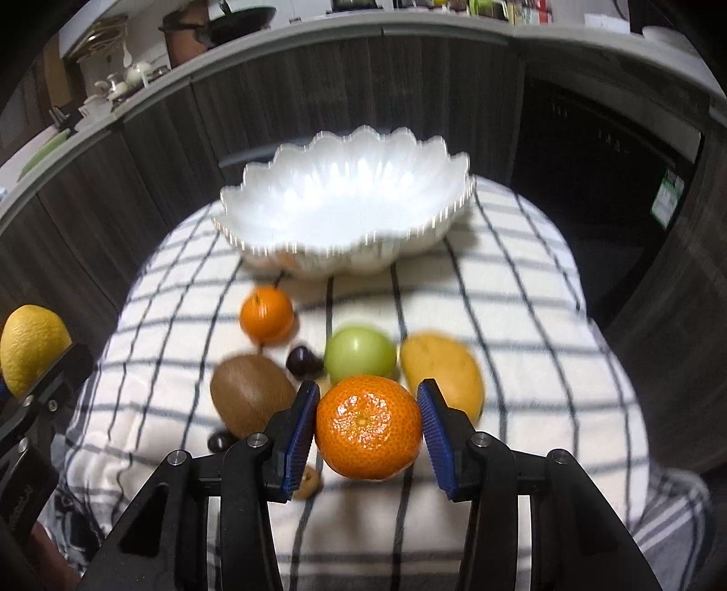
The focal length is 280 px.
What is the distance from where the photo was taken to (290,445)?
0.08 metres

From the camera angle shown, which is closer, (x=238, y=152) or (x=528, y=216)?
(x=528, y=216)

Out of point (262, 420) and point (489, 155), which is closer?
point (262, 420)

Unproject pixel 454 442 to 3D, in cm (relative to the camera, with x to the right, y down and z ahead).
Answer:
(2.6, 3.9, 7.6)

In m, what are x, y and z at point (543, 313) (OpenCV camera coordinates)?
(0.159, 0.000, 0.219)

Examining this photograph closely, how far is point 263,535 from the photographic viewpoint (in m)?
0.04

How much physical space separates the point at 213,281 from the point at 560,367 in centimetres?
36.1

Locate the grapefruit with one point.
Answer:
(27,346)

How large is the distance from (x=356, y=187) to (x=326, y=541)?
0.40m

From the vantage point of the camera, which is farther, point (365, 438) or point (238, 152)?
point (238, 152)

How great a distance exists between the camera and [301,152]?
35.5cm

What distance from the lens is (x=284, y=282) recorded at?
275 mm

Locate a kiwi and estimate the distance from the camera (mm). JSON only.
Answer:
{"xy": [250, 393], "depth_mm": 154}

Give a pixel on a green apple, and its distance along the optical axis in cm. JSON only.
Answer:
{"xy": [360, 355], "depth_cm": 17.1}

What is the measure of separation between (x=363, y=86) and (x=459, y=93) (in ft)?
0.92

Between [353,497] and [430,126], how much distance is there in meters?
0.90

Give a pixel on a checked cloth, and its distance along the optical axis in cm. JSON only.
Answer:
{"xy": [523, 318], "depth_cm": 21.8}

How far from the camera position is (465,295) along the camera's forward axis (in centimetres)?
24.1

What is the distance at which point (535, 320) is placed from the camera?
216 millimetres

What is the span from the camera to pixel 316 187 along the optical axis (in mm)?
366

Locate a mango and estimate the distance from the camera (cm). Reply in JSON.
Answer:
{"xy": [443, 375], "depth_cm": 16.2}

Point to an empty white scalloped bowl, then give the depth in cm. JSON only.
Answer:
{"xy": [346, 214], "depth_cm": 33.8}

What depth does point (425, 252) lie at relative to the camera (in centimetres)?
27.9
